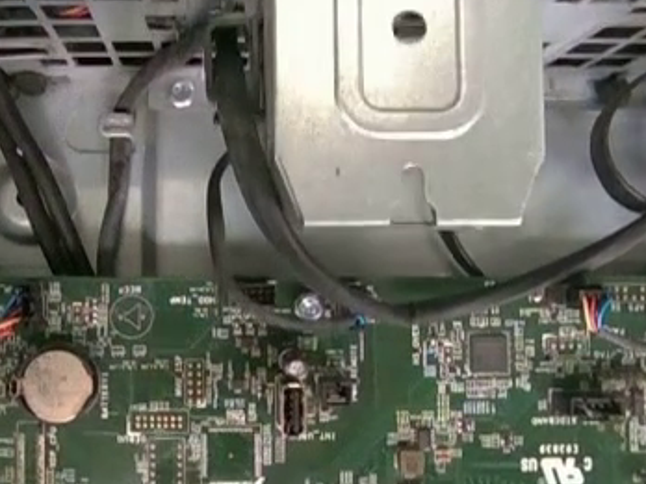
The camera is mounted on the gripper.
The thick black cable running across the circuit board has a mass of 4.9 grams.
Tell me which of the board at (179,347) and the spot at (472,93) is more distant from the lens. Answer in a sentence.
Answer:
The board at (179,347) sits farther back.
Work out how far the point at (420,69) is from the camera's viewpoint. Answer in a sentence.
Answer:
It's about 0.135 m away.
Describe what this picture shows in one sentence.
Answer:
The inside of an electronic device is seen from above, with a green circuit board, a silvery metal cover and several dark cables running across a metal chassis.
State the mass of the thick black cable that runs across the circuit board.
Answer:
The thick black cable has a mass of 4.9 grams.
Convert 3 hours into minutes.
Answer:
180 minutes
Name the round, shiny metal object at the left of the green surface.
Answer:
A coin cell battery
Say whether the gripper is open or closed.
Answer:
Can't tell; no gripper is visible
